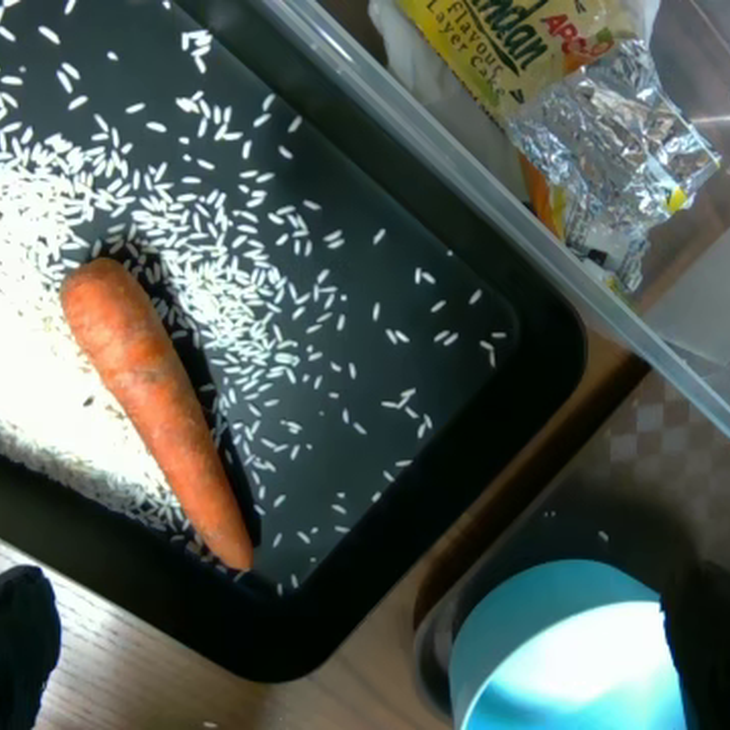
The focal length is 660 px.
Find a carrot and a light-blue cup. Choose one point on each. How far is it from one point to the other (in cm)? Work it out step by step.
Carrot: at (114, 321), depth ≈ 22.1 cm
Light-blue cup: at (560, 658), depth ≈ 30.8 cm
Gap across the image ≈ 23.4 cm
Depth gap = 30.8 - 22.1 = 8.7 cm
Total distance = √(gap across the image² + depth gap²) = √(23.4² + 8.7²) = 25.0 cm
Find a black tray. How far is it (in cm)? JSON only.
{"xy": [266, 635], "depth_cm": 27.7}
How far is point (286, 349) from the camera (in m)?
0.26
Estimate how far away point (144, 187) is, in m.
0.23
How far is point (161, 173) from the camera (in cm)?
23.4
